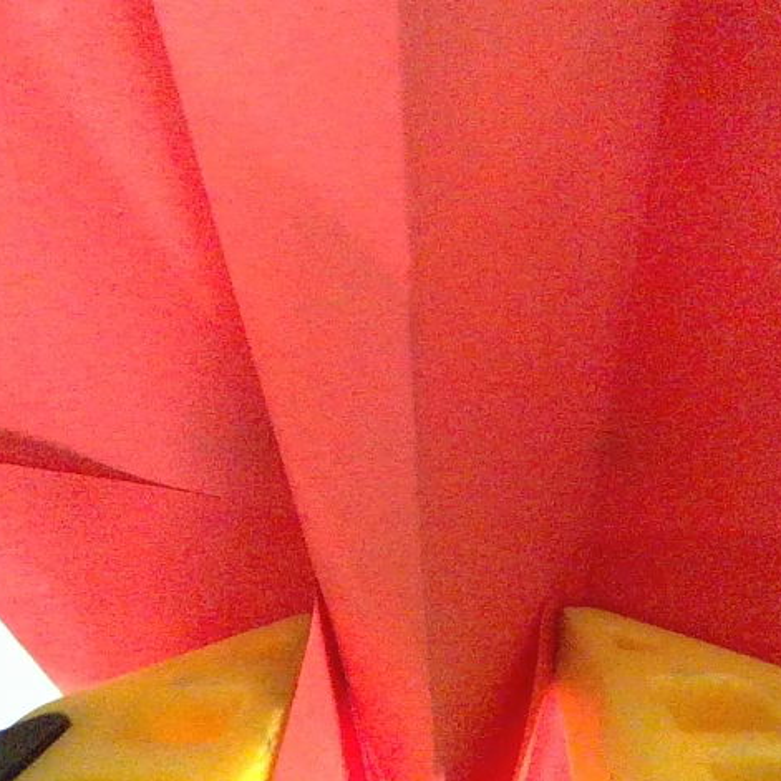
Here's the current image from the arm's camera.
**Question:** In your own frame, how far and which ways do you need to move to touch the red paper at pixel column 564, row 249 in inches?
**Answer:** right: 0.4 / up: 2.3 / back: 0.3

